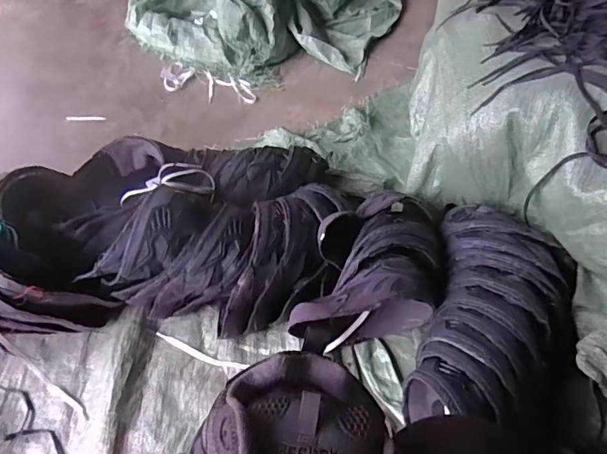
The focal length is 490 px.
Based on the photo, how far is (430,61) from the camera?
85.5cm

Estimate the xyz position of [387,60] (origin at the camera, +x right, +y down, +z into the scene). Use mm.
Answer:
(230, -456, 1315)

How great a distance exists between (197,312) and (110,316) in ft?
0.510

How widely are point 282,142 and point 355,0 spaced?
663 mm

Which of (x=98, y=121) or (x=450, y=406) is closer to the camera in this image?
(x=450, y=406)

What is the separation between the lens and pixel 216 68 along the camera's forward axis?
1.343m

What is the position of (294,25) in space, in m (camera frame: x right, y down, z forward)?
(-0.024, -0.552, 1.328)

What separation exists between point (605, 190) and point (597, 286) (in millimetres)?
187

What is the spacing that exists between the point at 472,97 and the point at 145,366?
2.259 feet

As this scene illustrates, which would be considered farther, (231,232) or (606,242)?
(231,232)

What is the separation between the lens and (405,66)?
4.278 feet

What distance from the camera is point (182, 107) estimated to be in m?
1.300

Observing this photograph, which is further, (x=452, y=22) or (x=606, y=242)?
(x=452, y=22)

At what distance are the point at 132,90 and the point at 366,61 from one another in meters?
0.645

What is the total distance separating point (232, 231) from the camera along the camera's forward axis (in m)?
0.744

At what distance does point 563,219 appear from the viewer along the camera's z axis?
673mm

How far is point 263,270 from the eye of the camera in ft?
2.460

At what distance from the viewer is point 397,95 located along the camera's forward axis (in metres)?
1.177

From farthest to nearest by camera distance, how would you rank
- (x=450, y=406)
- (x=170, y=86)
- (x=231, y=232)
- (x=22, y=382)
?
(x=170, y=86) > (x=22, y=382) > (x=231, y=232) > (x=450, y=406)

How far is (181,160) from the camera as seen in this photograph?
2.907 feet

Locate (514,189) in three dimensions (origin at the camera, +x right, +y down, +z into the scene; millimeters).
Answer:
(354, -62, 801)

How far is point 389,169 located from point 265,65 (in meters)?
0.506

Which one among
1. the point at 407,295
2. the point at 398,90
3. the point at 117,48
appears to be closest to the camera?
the point at 407,295
